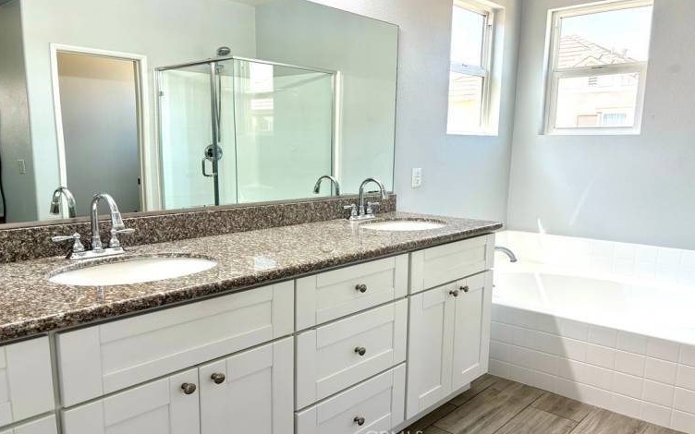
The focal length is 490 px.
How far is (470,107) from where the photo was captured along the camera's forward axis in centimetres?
332

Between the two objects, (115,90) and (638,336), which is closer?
(115,90)

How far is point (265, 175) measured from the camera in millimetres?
2108

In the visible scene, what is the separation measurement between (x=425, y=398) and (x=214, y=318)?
112cm

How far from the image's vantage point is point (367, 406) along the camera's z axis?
1752 mm

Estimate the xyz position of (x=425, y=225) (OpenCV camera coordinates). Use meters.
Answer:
(0.37, 0.04, 2.33)

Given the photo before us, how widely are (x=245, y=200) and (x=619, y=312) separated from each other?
2.41 metres

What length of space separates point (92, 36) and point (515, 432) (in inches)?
86.0

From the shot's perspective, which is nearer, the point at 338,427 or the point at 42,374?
the point at 42,374

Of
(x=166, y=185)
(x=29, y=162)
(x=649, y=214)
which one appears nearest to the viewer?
(x=29, y=162)

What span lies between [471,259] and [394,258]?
0.54 metres

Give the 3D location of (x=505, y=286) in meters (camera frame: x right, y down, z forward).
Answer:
(1.04, 0.46, 3.27)

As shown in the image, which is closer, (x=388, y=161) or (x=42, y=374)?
(x=42, y=374)

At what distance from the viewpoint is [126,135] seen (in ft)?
5.25

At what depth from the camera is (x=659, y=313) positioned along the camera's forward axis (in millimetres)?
2884

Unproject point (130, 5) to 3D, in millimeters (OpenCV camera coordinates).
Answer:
(-702, -687, 1590)

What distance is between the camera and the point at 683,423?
215 cm

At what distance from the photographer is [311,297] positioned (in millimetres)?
1480

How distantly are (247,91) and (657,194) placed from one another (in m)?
2.52

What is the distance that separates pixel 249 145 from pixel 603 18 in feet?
8.42

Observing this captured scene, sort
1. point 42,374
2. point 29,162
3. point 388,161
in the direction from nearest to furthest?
point 42,374, point 29,162, point 388,161

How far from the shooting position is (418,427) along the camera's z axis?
2.13m

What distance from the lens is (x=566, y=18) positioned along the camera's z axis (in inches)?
132
